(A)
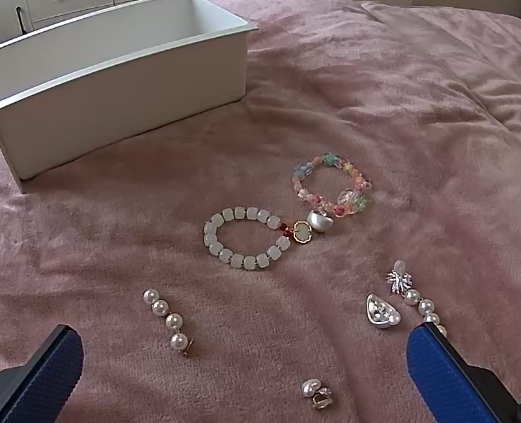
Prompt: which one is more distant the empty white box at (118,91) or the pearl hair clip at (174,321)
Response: empty white box

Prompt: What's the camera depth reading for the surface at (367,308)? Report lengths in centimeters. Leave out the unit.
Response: 26.5

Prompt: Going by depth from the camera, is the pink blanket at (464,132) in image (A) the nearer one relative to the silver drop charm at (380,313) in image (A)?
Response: no

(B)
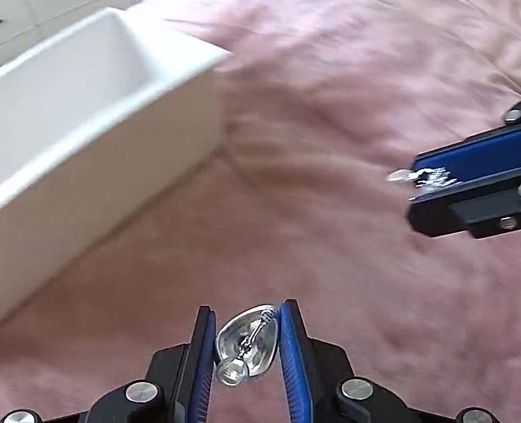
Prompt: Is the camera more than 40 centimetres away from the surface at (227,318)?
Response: no

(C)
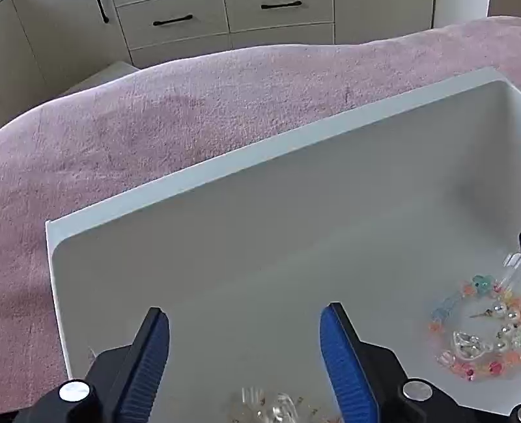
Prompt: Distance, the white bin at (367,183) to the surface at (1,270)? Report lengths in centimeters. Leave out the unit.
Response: 28.1

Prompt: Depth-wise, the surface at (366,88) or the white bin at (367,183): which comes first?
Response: white bin at (367,183)

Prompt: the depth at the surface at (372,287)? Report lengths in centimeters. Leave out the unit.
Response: 25.0

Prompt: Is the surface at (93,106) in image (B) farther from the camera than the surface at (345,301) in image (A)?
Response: yes

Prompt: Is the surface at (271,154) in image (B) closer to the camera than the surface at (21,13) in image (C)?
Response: yes

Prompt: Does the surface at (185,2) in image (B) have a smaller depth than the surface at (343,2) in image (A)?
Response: yes

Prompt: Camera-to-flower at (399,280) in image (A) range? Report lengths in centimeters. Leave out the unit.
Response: 28.3

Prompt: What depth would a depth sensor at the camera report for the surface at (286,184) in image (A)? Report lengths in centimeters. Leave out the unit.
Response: 36.1

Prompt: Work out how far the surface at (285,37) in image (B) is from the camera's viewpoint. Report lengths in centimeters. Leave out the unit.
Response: 37.5

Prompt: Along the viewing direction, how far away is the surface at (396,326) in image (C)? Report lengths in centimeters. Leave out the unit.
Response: 23.1

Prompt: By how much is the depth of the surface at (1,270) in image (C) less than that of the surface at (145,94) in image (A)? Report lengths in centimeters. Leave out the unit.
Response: 11.6

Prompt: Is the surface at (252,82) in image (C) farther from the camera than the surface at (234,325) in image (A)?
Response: yes

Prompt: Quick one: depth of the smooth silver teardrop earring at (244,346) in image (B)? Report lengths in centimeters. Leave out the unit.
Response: 11.2

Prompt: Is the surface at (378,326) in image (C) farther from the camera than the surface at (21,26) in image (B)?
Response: no

